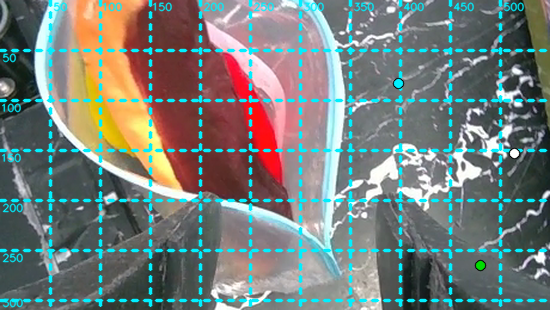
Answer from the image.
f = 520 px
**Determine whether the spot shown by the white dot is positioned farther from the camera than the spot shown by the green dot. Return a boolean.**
true

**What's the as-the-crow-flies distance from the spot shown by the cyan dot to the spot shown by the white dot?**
0.116 m

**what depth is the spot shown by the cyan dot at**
0.454 m

